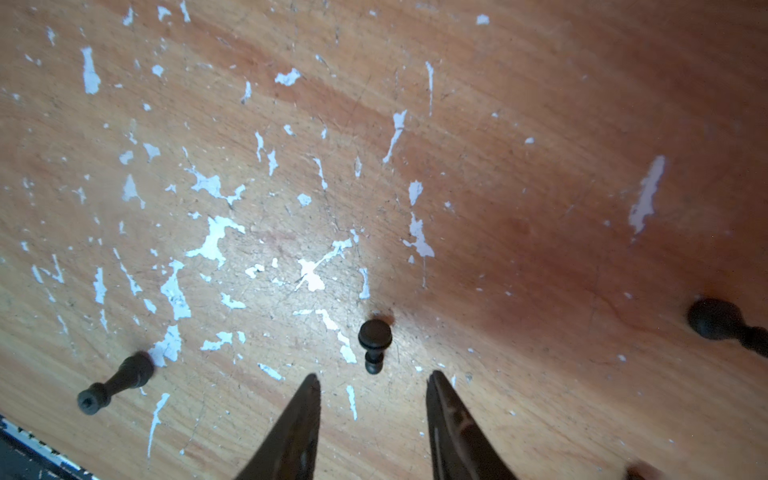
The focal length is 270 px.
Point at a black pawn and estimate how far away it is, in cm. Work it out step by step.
Pixel: (374, 335)
Edge pixels: (370, 320), (382, 365)
Span in pixels = sqrt((382 - 370)^2 + (365 - 320)^2) = 47 px
True span: about 2.2 cm
Distance from the camera = focal length * true span / span in pixels = 270 * 2.2 / 47 = 12.6 cm
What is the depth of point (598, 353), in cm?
12.1
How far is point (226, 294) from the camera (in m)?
0.142
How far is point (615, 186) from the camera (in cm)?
10.8
